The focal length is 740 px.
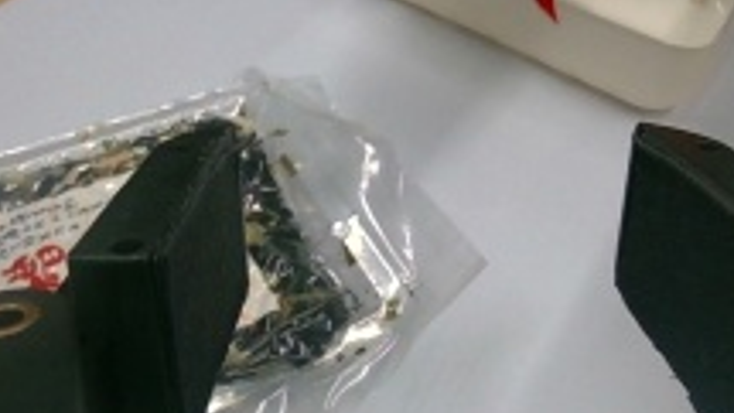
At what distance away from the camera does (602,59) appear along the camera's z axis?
37.7 centimetres

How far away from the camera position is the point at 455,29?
0.434m

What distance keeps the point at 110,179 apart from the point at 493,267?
0.561 ft

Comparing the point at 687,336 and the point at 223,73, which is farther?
the point at 223,73

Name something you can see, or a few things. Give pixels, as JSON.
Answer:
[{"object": "clear packet", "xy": [25, 237]}]

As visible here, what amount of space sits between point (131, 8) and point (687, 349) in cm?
40.6

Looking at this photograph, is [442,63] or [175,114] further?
[442,63]

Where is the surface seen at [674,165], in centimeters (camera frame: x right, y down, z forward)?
(3.9, -0.5, 9.4)

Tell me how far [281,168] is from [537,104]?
0.482 feet

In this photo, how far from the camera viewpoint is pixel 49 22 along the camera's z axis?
16.56 inches

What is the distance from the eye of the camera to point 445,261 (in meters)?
0.310

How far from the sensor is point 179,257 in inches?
3.15

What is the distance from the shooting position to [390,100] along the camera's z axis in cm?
39.0

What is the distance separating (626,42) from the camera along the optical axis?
14.20 inches

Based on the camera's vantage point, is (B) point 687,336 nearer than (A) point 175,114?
Yes

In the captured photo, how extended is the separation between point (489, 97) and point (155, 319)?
338 millimetres

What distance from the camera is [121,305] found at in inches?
2.99

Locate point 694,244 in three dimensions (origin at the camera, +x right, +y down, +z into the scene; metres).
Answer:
(0.040, 0.005, 0.089)
